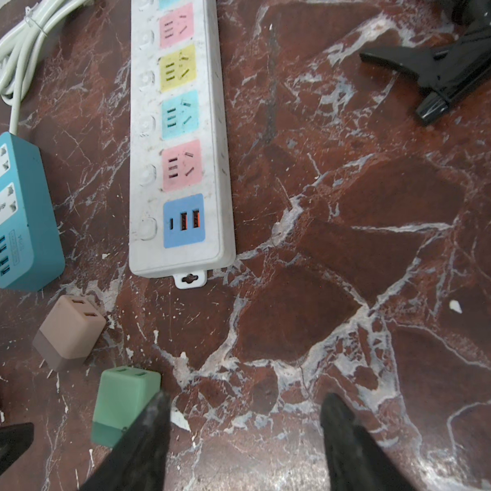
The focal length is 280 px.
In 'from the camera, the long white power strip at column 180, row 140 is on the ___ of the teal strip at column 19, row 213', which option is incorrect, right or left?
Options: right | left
left
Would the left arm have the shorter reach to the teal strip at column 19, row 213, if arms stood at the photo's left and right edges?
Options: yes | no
yes
